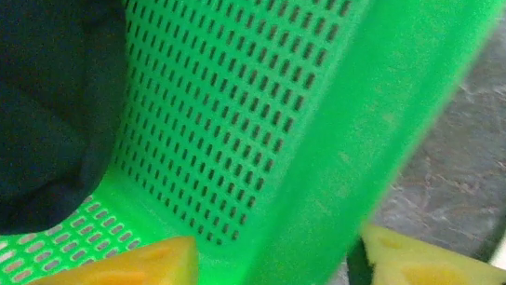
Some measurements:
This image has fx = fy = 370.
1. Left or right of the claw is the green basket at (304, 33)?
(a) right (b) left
a
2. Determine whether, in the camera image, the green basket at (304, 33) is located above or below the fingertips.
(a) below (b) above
b
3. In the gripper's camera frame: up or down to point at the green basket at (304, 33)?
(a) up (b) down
a
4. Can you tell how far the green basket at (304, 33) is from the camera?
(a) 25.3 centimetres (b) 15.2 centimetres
b
